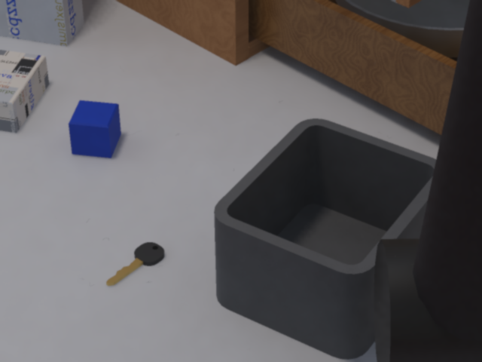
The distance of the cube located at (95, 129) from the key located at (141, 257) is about 12.3cm.
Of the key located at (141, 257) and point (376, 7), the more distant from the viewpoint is point (376, 7).
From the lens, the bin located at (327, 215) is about 87.5cm away.
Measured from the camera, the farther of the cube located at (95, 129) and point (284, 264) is the cube located at (95, 129).
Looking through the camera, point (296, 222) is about 86.9cm away.
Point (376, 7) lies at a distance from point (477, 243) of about 54.6cm.
